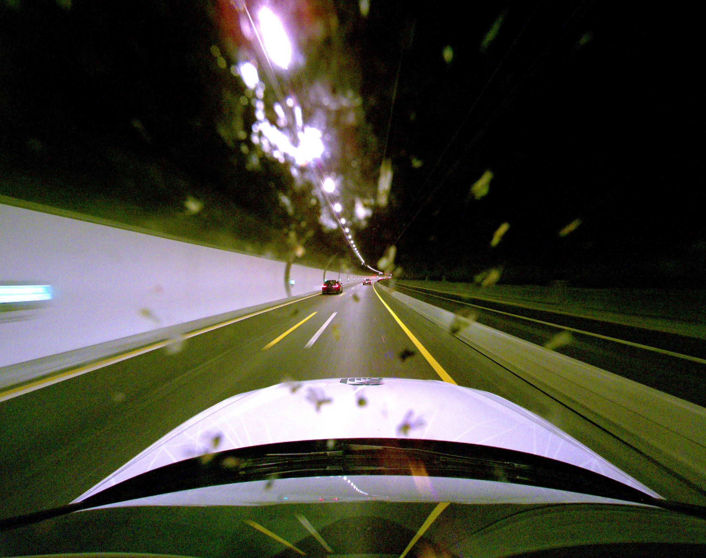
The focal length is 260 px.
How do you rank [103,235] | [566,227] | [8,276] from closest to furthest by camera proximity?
1. [8,276]
2. [103,235]
3. [566,227]

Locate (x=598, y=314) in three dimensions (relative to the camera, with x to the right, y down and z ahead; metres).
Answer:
(8.71, 1.32, 9.56)

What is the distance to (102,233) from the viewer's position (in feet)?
22.5

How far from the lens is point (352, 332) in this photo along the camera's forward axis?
7.56m

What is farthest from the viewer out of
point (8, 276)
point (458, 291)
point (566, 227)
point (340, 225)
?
point (340, 225)

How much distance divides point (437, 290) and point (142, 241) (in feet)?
89.1

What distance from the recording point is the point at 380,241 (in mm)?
47842

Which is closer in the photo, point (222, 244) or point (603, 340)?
point (603, 340)

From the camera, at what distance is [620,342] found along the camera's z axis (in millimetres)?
5896

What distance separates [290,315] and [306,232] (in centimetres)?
1253

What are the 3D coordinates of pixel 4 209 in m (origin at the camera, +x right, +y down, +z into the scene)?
(-6.64, -1.26, 4.96)

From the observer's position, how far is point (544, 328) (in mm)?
7545

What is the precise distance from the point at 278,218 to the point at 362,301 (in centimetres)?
754

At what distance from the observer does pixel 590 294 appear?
11.4m

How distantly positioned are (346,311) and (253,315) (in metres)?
4.19

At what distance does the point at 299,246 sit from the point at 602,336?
837 inches

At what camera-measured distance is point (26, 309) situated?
540cm

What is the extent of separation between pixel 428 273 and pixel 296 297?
25.4 metres

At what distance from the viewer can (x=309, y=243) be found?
26.0 metres

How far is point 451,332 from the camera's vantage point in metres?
6.99

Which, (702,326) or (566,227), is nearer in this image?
(702,326)

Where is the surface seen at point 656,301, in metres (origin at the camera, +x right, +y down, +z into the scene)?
(9.91, 0.79, 8.77)

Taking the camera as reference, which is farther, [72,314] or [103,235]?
[103,235]
